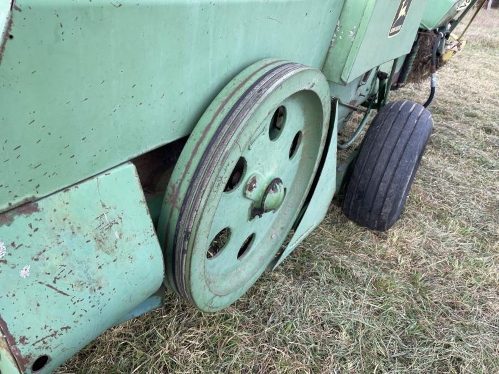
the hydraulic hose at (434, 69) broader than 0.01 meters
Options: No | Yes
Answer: Yes
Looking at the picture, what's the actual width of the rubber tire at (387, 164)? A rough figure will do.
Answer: 0.2 meters
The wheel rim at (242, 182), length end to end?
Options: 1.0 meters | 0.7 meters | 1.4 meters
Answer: 0.7 meters
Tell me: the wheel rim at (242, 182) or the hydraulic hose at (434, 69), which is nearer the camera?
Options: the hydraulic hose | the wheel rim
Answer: the wheel rim
